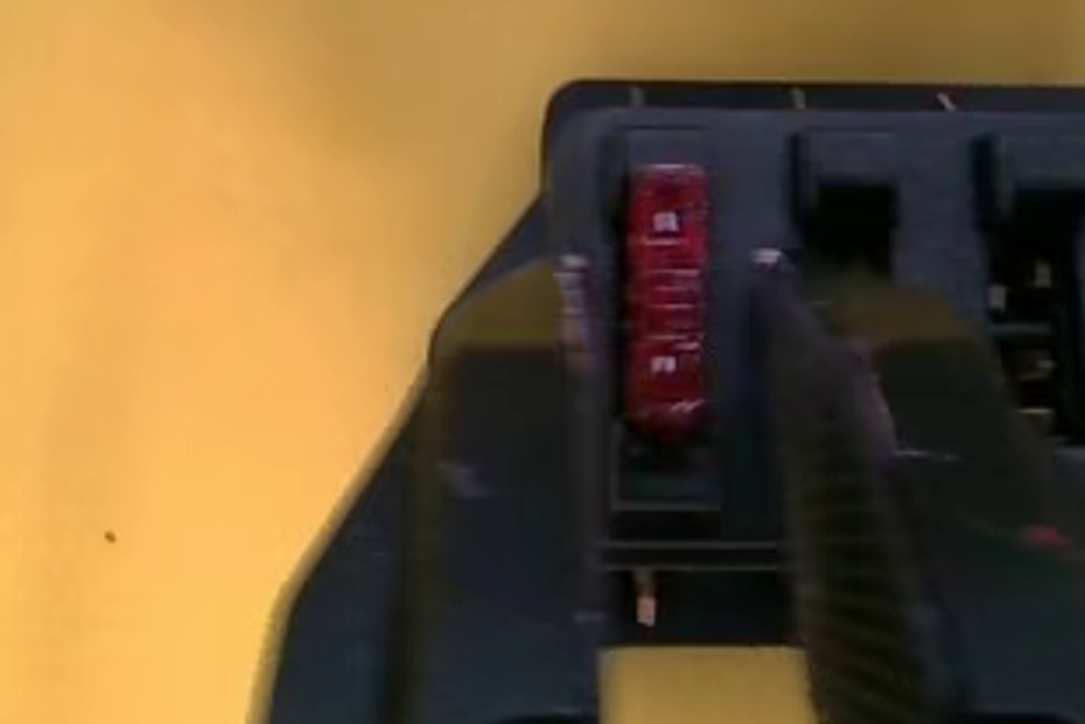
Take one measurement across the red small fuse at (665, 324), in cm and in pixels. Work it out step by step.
Actual size ≈ 2.1 cm
Endpoints: (663, 438), (669, 166)
Apparent size = √((669 - 663)² + (438 - 166)²) = 272 px
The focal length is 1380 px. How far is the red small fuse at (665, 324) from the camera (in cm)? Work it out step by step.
Distance from the camera = focal length · actual size / apparent size = 1380 · 2.1 / 272 = 10.7 cm
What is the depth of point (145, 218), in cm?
13.7
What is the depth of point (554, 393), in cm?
7.4
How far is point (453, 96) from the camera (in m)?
0.143
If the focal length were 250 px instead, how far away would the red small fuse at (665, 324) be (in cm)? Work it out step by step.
Distance from the camera = focal length · actual size / apparent size = 250 · 2.1 / 272 = 1.9 cm
